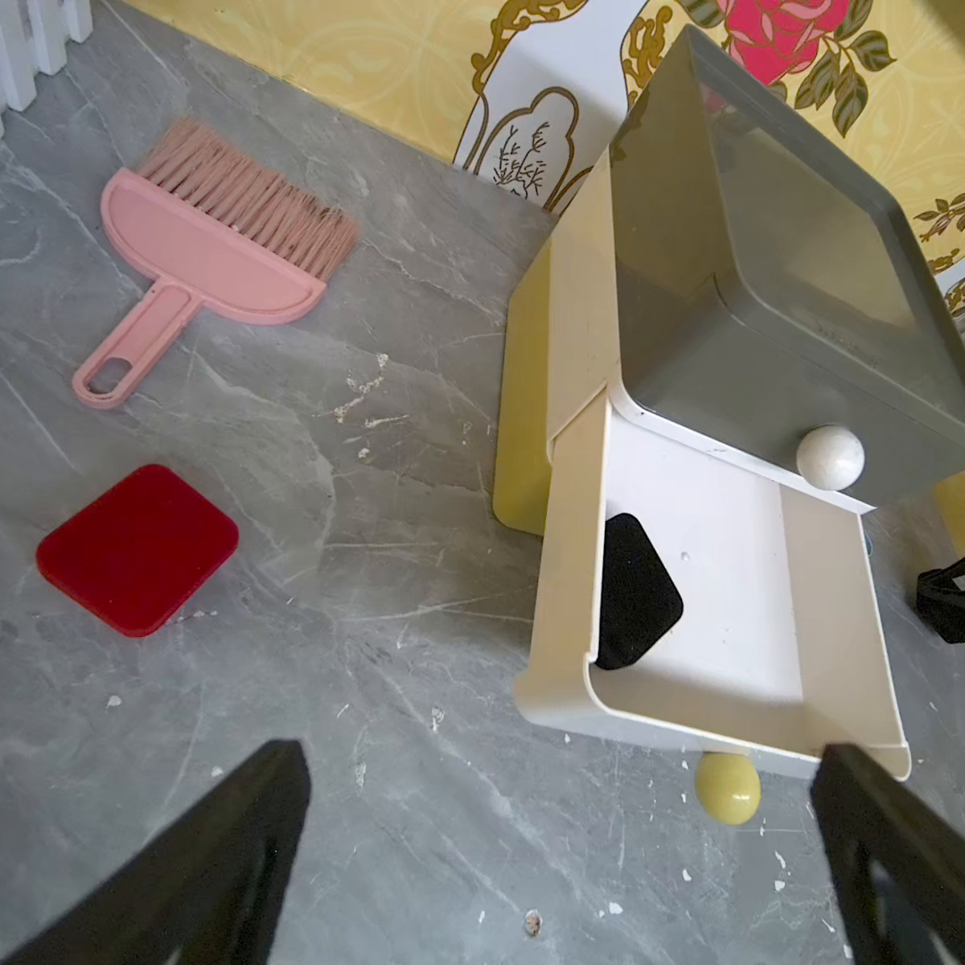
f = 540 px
### How far is it, along the gripper's heading, from the fingertips to the yellowish knob (mm)? Roughly is fine.
92 mm

### Find the gripper displacement, left-right and up-down in the camera view, that aligns it with the pink brush. Measure in mm. Roughly is fine.
202 mm to the left, 55 mm up

### Need to align with the yellowish knob: what's my horizontal and vertical correction (mm)? Roughly is fine.
78 mm to the right, 139 mm down

### How far forward, along the gripper's axis, is the red brooch boxes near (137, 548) from the tips of the jaws (mm)? Roughly is fine.
135 mm

### L/R offset to the red brooch boxes from the tips (mm)? Roughly is fine.
183 mm to the left

### if the hand moves 120 mm straight ahead, does it still fall short of the pink brush
yes

